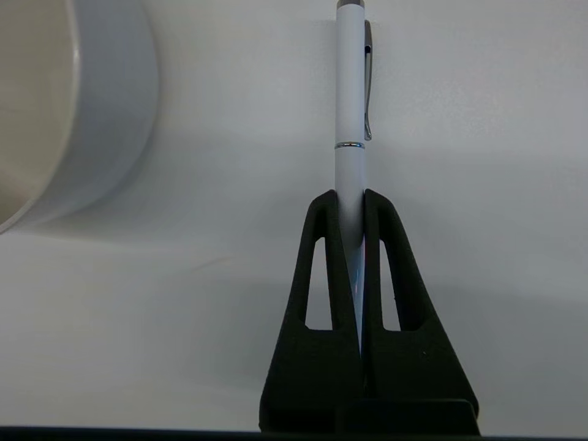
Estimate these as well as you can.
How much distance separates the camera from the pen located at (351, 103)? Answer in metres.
0.132 metres
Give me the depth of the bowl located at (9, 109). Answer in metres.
0.171 metres
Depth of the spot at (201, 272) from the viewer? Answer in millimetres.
184 millimetres
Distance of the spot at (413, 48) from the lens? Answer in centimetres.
15.9 centimetres
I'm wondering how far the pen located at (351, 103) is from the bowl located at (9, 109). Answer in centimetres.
14.5 centimetres
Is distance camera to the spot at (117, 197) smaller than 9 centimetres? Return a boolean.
false
